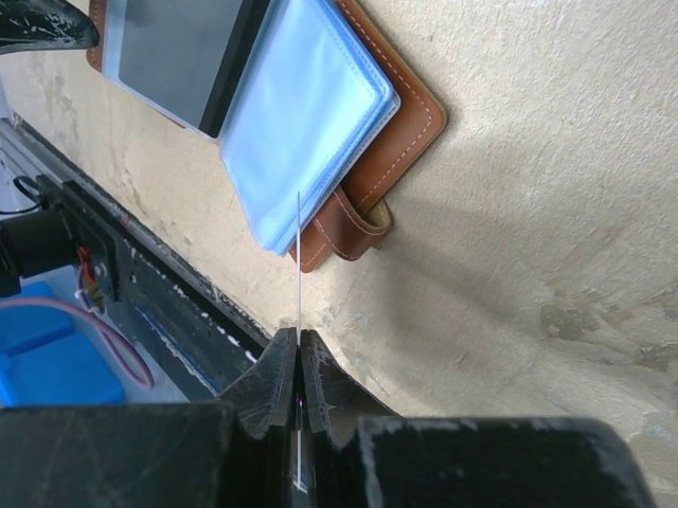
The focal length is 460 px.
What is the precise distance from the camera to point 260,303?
26.5cm

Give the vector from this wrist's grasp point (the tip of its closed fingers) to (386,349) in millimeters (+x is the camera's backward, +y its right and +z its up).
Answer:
(-55, 33, -14)

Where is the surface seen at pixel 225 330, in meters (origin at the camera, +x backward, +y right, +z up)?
(-0.303, -0.077, -0.051)

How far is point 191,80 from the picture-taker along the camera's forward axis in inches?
7.82

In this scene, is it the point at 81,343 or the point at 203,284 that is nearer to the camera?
the point at 203,284

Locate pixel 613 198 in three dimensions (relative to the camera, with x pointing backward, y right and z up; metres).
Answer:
(-0.123, 0.070, 0.014)

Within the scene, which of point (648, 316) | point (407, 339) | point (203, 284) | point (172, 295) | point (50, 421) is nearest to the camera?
point (50, 421)

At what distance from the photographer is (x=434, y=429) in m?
0.03

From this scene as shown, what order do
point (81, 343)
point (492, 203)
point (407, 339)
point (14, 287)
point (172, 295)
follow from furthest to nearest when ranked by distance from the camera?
point (81, 343) > point (14, 287) > point (172, 295) > point (407, 339) > point (492, 203)

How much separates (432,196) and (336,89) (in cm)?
4.8

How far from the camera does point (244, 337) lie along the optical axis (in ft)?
0.96

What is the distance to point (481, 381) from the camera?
17.1cm

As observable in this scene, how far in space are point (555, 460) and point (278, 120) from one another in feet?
0.53

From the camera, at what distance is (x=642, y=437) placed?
0.450ft

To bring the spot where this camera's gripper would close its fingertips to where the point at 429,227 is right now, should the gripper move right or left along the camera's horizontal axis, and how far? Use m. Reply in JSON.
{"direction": "right", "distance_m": 0.044}

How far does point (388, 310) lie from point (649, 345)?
0.09m

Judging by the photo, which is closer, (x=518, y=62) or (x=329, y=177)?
(x=518, y=62)

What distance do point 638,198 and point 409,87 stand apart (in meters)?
0.07

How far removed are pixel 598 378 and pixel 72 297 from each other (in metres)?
0.62

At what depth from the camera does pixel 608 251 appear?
5.03 inches

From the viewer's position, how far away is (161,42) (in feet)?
0.62

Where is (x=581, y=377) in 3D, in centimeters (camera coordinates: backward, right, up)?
(-14.5, 7.4, -3.8)

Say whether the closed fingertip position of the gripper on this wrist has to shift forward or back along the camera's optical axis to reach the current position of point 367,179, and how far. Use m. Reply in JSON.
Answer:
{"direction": "forward", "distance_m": 0.019}

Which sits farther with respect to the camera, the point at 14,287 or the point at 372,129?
the point at 14,287

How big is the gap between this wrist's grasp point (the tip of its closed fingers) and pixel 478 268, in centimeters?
6.4

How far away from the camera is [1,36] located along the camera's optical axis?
0.541 ft

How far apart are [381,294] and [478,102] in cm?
8.5
